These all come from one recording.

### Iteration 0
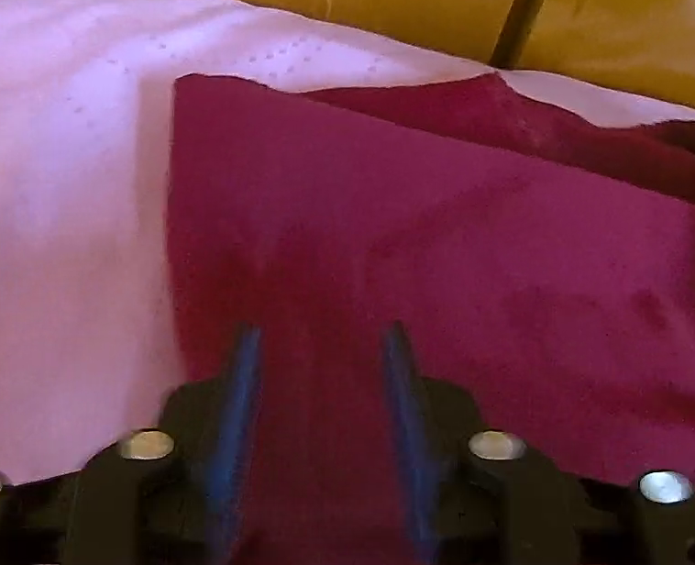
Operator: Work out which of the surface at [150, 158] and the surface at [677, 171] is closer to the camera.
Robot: surface at [150, 158]
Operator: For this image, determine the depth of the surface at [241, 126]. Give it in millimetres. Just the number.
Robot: 204
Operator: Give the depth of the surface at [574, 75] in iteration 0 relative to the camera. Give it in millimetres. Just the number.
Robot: 455

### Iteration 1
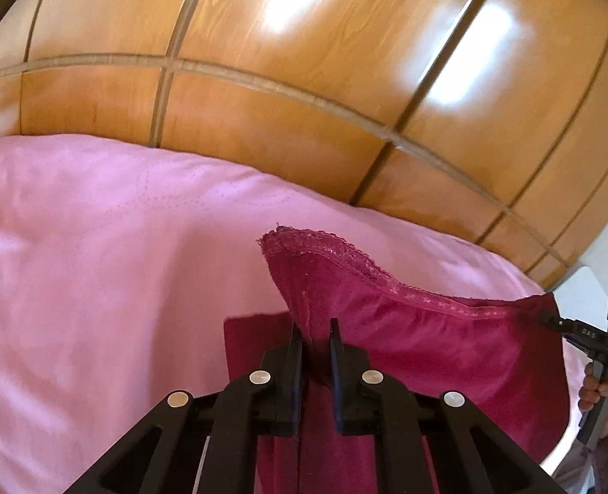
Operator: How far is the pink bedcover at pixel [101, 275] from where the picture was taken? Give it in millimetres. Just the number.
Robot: 184
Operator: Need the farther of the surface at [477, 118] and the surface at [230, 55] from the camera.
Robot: surface at [477, 118]
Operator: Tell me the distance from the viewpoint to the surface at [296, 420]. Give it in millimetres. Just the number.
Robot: 63
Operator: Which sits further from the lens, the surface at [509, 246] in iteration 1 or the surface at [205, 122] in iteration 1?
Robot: surface at [509, 246] in iteration 1
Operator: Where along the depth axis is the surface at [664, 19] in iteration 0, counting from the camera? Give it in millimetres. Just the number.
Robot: 410
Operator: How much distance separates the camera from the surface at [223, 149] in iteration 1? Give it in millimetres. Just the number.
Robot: 448
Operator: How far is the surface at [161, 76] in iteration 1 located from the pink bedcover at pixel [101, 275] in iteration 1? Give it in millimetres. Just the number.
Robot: 359
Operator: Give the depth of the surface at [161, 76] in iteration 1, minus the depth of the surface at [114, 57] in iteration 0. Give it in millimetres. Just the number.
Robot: 73
